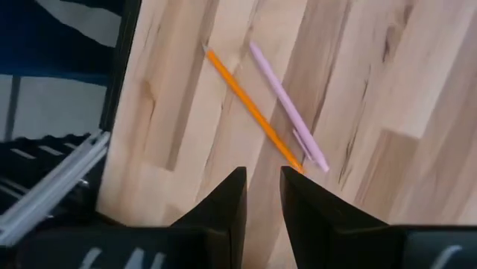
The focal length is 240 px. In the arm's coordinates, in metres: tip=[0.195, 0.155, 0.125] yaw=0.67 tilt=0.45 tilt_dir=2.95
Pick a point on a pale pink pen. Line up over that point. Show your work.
Pale pink pen: at (302, 134)
Spot straight below the gripper: (295, 152)
Error right in the image ~ 0.006 m
Error up in the image ~ 0.018 m
Image right, in the arm's axes = (cos(yaw), sin(yaw)) = (cos(0.67), sin(0.67)) = (0.784, 0.621)
Image up, in the arm's axes = (-sin(yaw), cos(yaw)) = (-0.621, 0.784)
Move = error right * image right + error up * image up = 0.006 * (0.784, 0.621) + 0.018 * (-0.621, 0.784) = (-0.006, 0.018) m
Goal = tip + move = (0.195, 0.155) + (-0.006, 0.018) = (0.189, 0.173) m
Distance to move = sqrt((-0.006)**2 + 0.018**2) = 0.019 m
Lined up before moving (within 0.02 m)? 0.019 < 0.02, so yes
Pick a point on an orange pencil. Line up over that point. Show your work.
Orange pencil: at (212, 58)
Spot straight below the gripper: (295, 152)
Error right in the image ~ -0.085 m
Error up in the image ~ 0.097 m
Image right, in the arm's axes = (cos(yaw), sin(yaw)) = (cos(0.67), sin(0.67)) = (0.784, 0.621)
Image up, in the arm's axes = (-sin(yaw), cos(yaw)) = (-0.621, 0.784)
Move = error right * image right + error up * image up = -0.085 * (0.784, 0.621) + 0.097 * (-0.621, 0.784) = (-0.127, 0.023) m
Goal = tip + move = (0.195, 0.155) + (-0.127, 0.023) = (0.068, 0.178) m
Distance to move = sqrt((-0.127)**2 + 0.023**2) = 0.129 m
Lined up before moving (within 0.02 m)? 0.129 >= 0.02, so no
